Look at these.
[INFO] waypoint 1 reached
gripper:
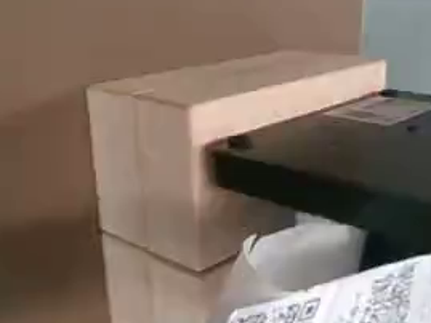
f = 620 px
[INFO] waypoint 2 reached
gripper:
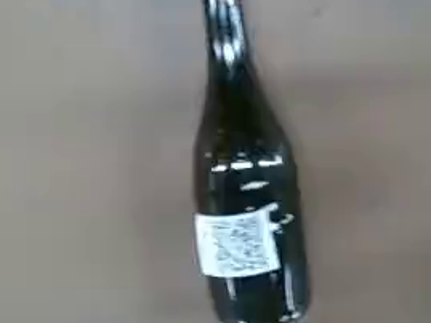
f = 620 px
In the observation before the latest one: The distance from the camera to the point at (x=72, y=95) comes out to 39.0 cm.
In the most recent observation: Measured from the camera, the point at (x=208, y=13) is 48.0 cm away.
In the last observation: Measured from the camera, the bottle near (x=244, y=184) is 47.1 cm away.
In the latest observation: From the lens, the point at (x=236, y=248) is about 47.6 cm away.
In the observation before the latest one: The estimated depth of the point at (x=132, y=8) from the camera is 40.9 cm.
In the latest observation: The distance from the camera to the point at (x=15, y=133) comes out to 54.1 cm.
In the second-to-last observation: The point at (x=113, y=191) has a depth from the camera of 40.2 cm.
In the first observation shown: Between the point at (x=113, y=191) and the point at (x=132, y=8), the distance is 11.9 cm.
